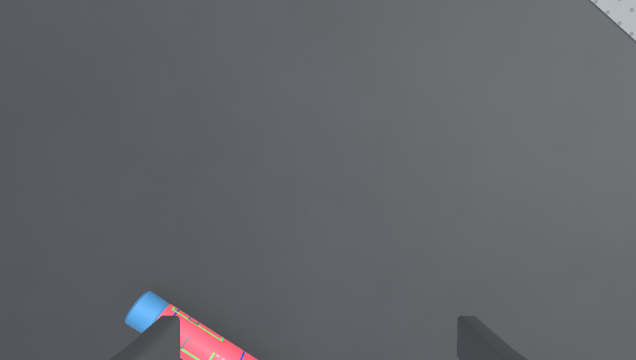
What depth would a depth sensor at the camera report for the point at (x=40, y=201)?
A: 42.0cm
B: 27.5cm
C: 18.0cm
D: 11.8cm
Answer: C: 18.0cm
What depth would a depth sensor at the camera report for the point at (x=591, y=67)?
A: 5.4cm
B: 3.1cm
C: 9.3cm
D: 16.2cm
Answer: D: 16.2cm
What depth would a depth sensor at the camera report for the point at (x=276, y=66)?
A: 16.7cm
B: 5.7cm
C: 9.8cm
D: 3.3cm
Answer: A: 16.7cm
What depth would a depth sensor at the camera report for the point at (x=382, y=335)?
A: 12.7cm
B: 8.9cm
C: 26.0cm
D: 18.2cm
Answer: D: 18.2cm
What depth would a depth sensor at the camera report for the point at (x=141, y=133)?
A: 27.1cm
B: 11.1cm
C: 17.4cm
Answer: C: 17.4cm
